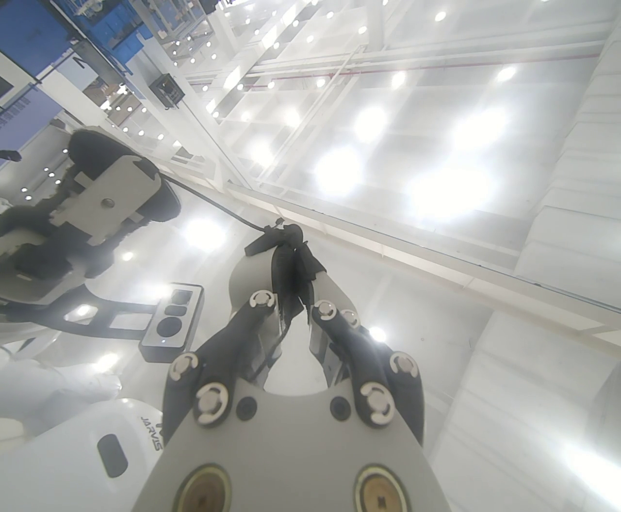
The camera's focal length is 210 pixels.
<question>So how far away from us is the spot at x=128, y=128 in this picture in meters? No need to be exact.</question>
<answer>5.7 m.</answer>
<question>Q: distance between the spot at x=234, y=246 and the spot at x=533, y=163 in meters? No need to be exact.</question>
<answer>4.9 m.</answer>
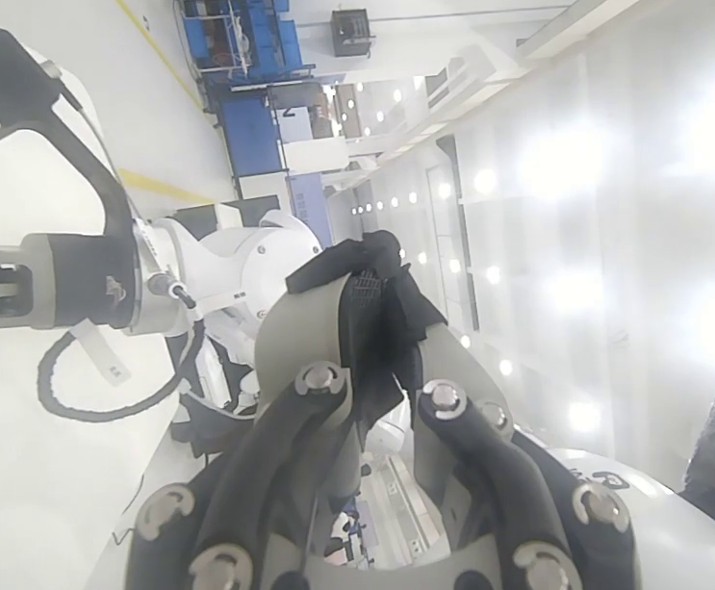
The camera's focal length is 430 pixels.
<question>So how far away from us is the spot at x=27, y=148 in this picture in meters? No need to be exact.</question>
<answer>0.5 m.</answer>
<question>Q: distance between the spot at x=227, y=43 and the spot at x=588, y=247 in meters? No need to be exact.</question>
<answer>4.7 m.</answer>
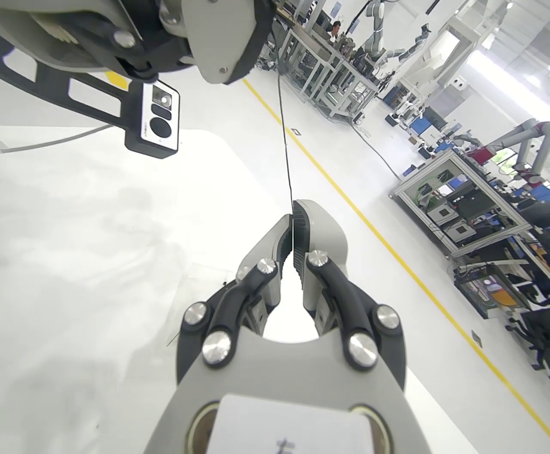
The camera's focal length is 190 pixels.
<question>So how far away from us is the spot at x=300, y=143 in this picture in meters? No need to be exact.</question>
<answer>2.4 m.</answer>
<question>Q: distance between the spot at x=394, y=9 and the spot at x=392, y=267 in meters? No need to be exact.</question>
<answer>5.1 m.</answer>
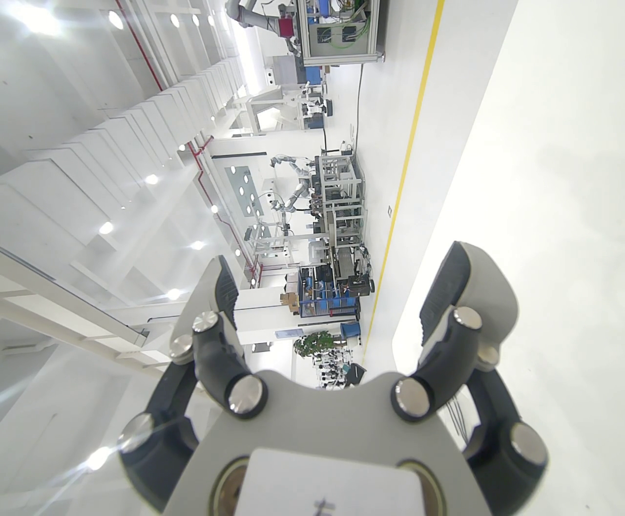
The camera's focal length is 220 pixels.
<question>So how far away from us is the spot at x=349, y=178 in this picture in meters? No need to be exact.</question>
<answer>4.2 m.</answer>
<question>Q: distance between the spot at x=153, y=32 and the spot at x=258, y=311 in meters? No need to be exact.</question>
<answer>6.1 m.</answer>
